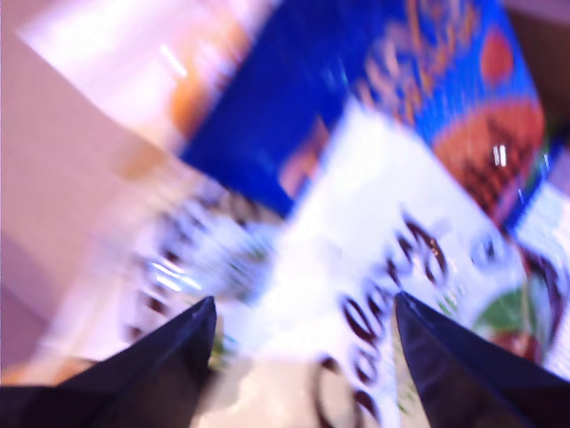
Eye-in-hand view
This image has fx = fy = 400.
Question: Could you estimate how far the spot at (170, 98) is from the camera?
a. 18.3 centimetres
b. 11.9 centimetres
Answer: b

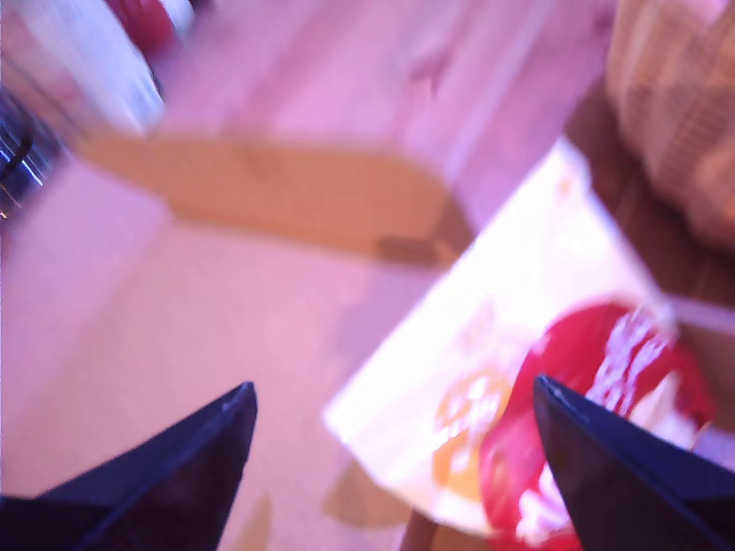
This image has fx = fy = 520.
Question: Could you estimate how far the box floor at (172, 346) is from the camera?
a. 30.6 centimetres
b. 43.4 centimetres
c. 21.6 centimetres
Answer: a

